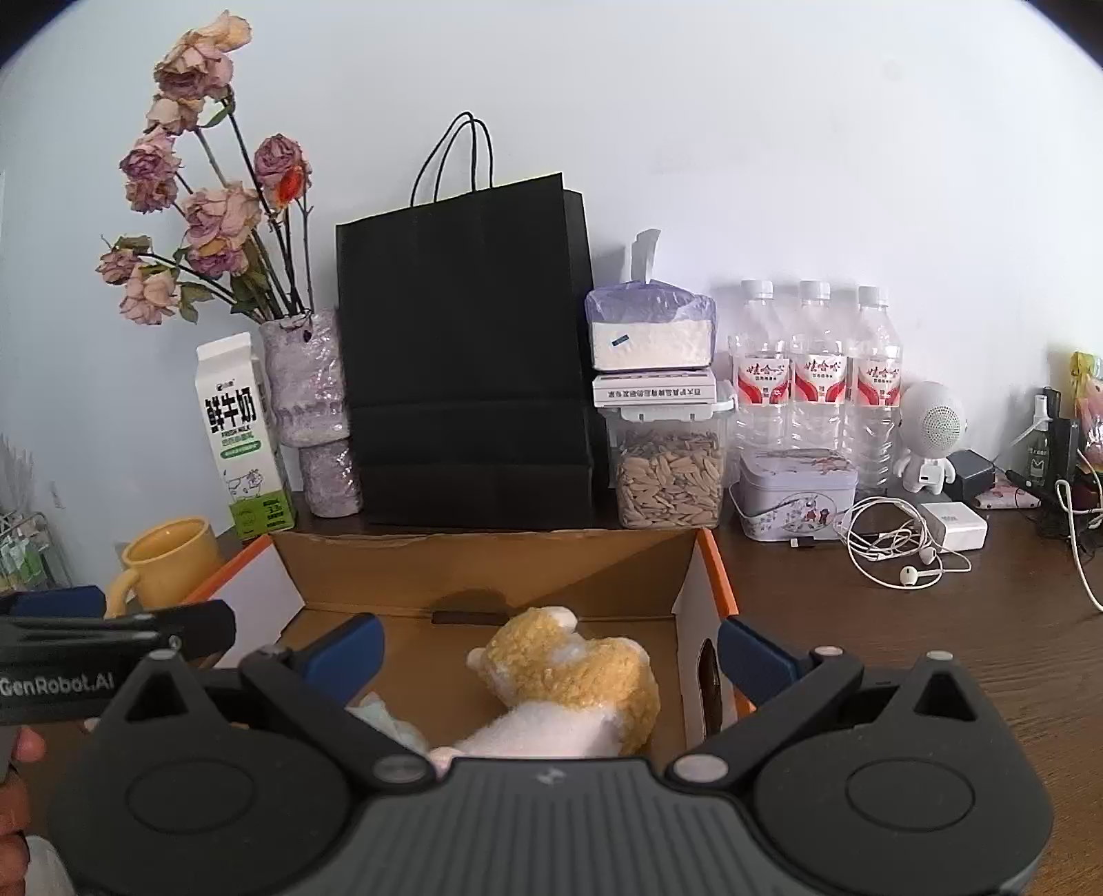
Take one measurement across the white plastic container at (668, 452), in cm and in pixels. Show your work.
True size ≈ 10.4 cm
Edges: (613, 471), (727, 452)
Size in pixels = √((727 − 613)² + (471 − 452)²) = 116 px
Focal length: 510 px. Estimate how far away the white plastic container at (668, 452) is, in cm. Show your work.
Depth = focal length × true size ÷ size in pixels = 510 × 10.4 ÷ 116 = 45.7 cm
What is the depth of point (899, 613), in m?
0.304
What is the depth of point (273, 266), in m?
0.488
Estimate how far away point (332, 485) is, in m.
0.557
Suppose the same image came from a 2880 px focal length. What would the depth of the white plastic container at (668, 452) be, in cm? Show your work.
Depth = focal length × true size ÷ size in pixels = 2880 × 10.4 ÷ 116 = 258.2 cm
